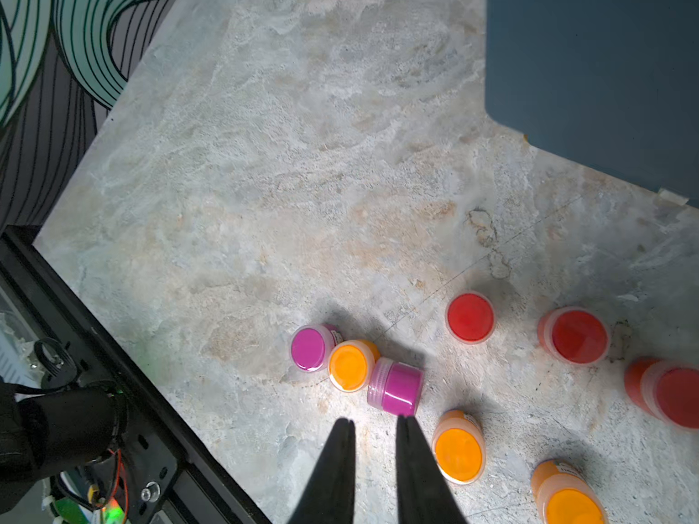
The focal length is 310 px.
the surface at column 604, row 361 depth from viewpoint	19.5 cm.
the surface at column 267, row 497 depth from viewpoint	26.4 cm.
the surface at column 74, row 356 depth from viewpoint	35.1 cm.
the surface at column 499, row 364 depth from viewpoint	21.7 cm.
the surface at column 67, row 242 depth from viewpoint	40.1 cm.
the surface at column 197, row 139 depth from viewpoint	35.9 cm.
